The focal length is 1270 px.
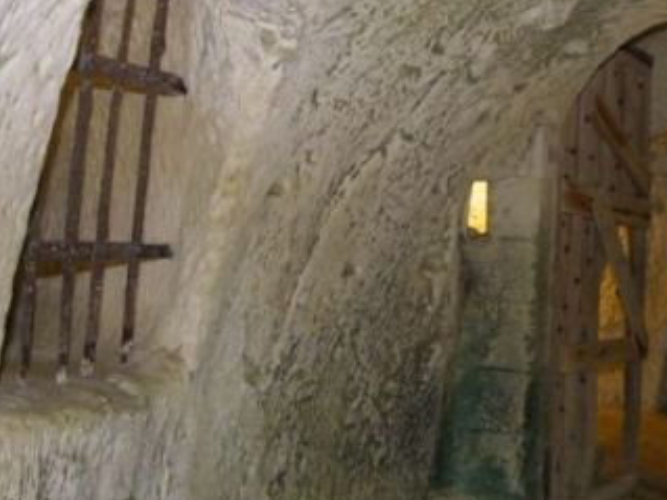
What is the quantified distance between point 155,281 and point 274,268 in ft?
1.28

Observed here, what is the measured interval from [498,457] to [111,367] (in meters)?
2.19

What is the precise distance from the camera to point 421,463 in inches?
207

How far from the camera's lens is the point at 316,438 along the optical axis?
4.41 metres

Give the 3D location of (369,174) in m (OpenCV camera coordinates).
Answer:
(0.12, -0.25, 4.30)

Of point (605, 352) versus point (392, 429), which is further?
point (605, 352)

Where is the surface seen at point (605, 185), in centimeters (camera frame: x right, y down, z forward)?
(128, -30, 590)

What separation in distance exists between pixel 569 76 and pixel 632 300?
4.73ft

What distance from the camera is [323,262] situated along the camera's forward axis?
4201 millimetres

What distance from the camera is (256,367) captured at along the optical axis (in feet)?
13.0

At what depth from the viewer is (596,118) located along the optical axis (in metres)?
5.71

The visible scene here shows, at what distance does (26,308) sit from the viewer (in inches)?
128

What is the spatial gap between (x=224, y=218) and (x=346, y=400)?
123cm

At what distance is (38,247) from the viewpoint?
3154mm

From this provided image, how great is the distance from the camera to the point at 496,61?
4542 mm

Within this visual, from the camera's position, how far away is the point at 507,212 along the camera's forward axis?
17.5 ft

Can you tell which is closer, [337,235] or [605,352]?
[337,235]

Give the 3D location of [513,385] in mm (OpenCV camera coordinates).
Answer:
(750, 566, 5300)

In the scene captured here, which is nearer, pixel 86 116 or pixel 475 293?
pixel 86 116

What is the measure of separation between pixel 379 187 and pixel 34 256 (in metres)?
1.57

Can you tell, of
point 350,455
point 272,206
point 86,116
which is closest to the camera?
point 86,116

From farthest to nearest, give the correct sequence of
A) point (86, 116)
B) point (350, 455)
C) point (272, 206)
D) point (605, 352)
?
point (605, 352) → point (350, 455) → point (272, 206) → point (86, 116)

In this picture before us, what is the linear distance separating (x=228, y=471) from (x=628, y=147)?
9.88 feet
